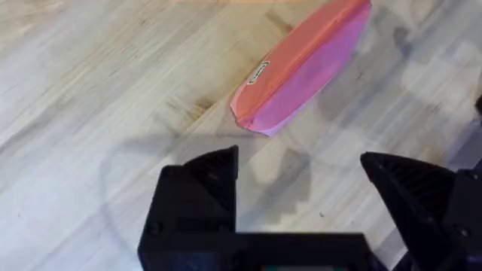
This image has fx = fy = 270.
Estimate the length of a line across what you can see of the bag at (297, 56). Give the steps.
Actual span ≈ 8.2 cm
Opposite edges: (282, 41), (325, 84)
Span in the image = √((325 - 282)² + (84 - 41)²) = 61 px
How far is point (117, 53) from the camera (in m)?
0.362
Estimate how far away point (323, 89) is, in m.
0.409
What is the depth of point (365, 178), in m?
0.411
